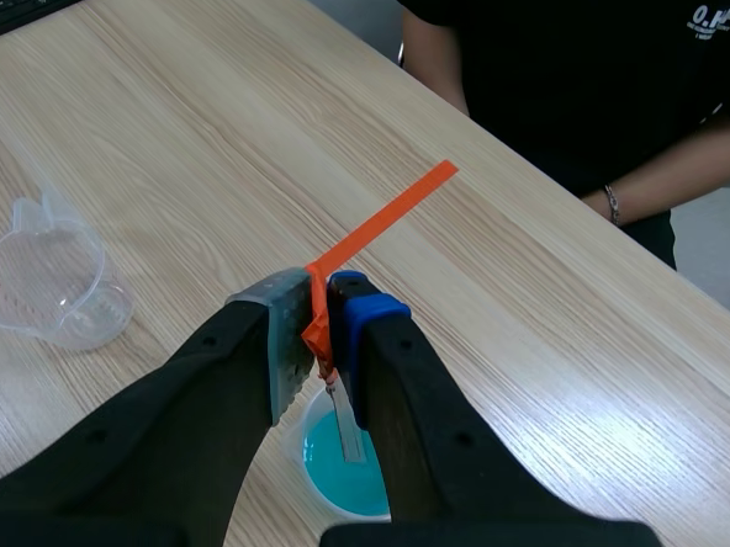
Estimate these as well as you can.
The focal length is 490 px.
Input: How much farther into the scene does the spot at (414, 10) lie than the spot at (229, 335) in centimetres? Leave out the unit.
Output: 55.4
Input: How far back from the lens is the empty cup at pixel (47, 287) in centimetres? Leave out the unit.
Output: 43.4
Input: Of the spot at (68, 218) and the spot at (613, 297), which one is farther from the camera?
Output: spot at (613, 297)
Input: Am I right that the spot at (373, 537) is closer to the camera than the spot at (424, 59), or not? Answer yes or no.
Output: Yes.
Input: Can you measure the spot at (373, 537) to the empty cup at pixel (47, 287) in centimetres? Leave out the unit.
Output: 48.5
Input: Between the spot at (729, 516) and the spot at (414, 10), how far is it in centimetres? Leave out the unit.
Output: 64.7
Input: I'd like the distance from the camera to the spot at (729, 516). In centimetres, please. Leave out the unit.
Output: 36.8
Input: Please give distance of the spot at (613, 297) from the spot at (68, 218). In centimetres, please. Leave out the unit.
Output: 47.5
